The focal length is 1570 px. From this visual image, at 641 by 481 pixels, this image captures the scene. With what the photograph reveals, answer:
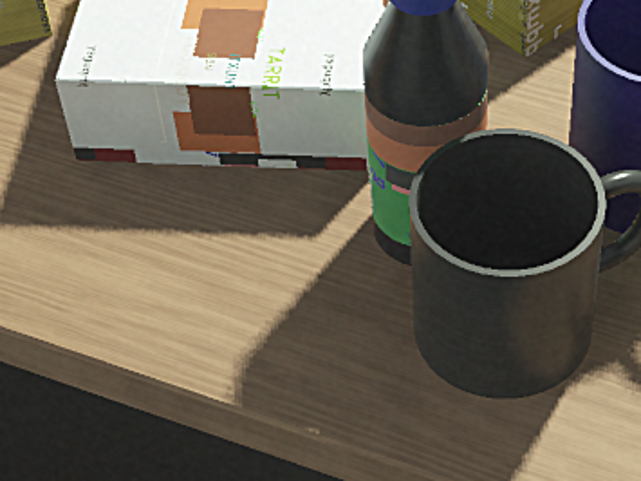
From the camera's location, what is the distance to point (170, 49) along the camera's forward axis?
2.499ft

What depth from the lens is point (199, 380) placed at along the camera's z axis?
0.706m

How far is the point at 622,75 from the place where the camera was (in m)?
0.669

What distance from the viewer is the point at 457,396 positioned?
2.266 feet

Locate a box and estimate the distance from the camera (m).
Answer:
(230,26), 0.770 m

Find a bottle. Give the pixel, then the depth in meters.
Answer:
(418, 82), 0.649 meters

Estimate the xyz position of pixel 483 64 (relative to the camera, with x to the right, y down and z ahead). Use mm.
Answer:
(69, -75, 661)

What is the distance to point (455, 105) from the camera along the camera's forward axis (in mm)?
659

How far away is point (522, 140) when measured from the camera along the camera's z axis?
673 mm

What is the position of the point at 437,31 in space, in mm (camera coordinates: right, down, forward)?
(48, -86, 640)

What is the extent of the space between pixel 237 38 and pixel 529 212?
0.556 ft

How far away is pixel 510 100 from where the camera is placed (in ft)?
2.643

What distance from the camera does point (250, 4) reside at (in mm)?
779
